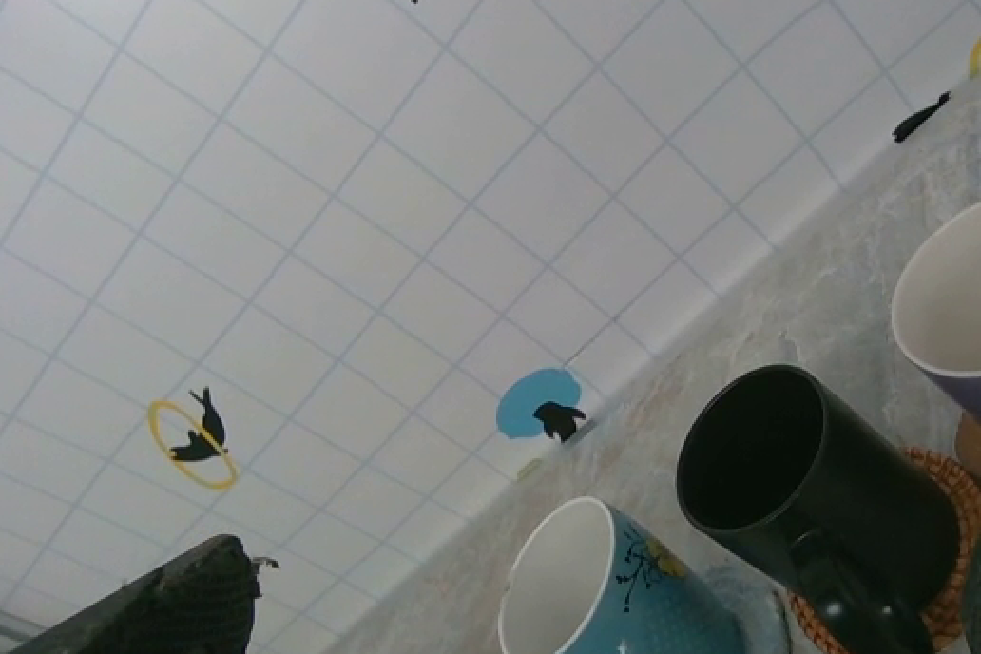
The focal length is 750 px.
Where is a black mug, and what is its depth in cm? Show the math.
Location: (848, 502)
Opposite edges: (705, 411), (931, 598)
Size in pixels = √((931 - 705)² + (598 - 411)²) = 293 px
True size ≈ 12.1 cm
Depth = focal length · true size / size in pixels = 750 · 12.1 / 293 = 31.0 cm
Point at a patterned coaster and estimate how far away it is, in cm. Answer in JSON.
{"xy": [976, 516], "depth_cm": 32.1}
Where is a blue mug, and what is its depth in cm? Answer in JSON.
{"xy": [605, 616], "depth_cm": 31.2}
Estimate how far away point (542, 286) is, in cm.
61.5
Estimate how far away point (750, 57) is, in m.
0.531
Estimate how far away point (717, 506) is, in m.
0.333
